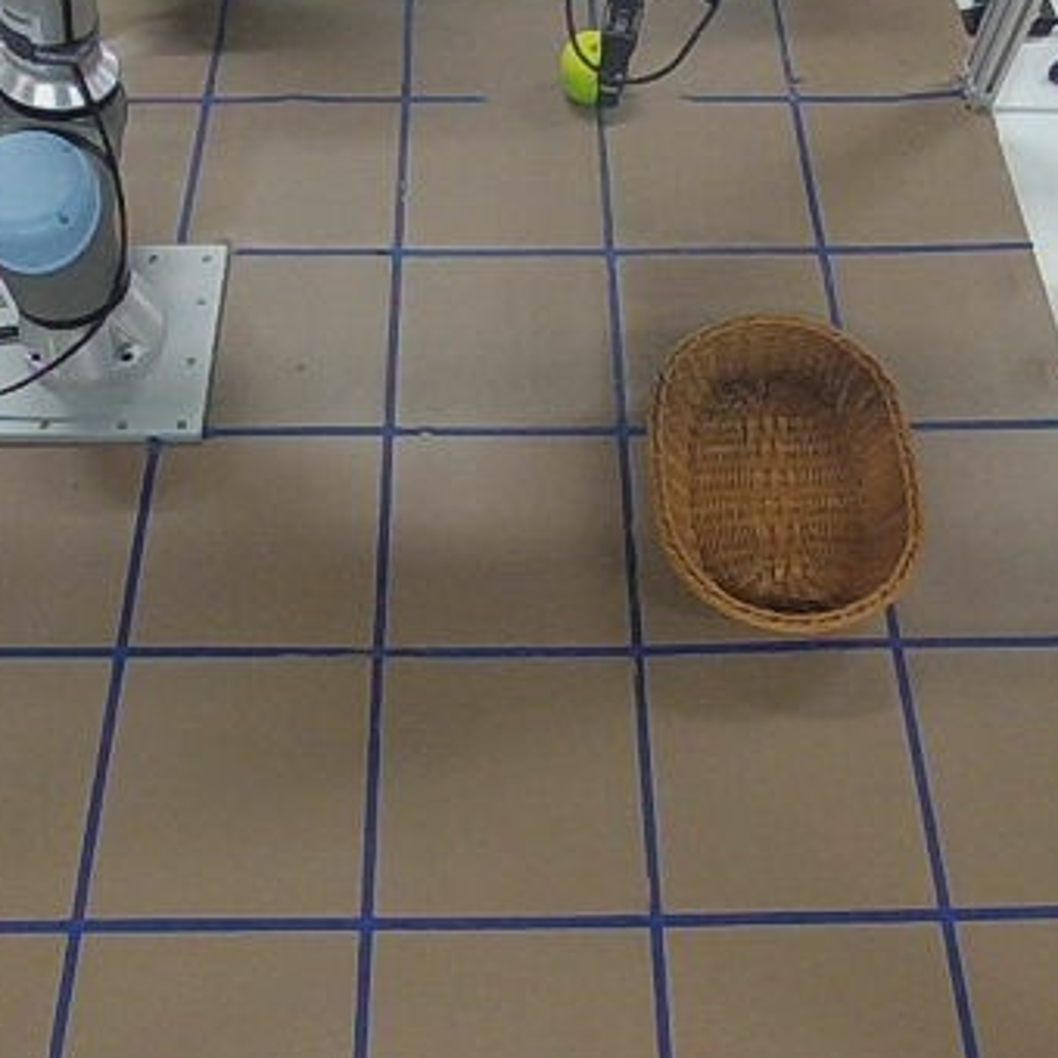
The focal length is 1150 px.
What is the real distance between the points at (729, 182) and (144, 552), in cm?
78.2
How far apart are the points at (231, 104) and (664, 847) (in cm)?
100.9
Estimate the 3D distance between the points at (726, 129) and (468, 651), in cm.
74.0
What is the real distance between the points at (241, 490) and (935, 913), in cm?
73.7
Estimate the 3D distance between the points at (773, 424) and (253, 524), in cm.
52.7
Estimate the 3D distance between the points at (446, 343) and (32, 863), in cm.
63.6
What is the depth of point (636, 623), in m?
1.074
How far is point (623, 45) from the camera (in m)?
1.027
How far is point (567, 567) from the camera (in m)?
1.102
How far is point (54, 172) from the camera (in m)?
1.035
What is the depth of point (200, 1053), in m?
0.899
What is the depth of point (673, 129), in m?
1.399
